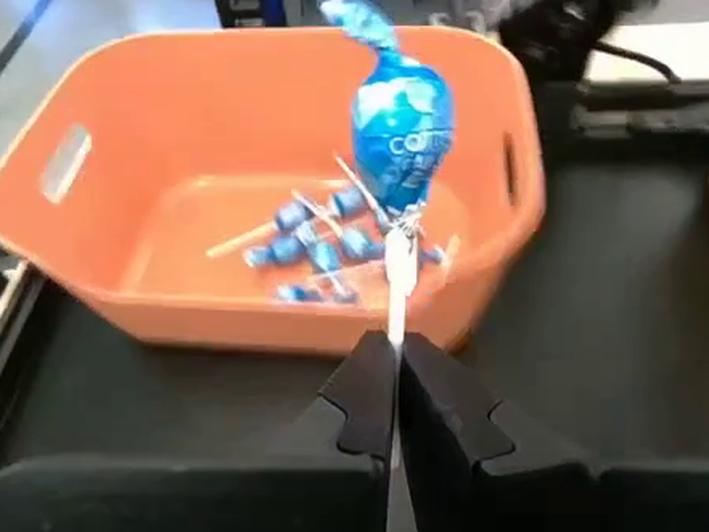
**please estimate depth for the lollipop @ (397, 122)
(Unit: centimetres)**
12.0 cm

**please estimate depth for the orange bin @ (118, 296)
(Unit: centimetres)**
27.4 cm

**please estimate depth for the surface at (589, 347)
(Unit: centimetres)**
31.5 cm

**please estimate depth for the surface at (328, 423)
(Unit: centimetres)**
6.7 cm

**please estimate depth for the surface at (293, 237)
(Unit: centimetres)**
36.8 cm

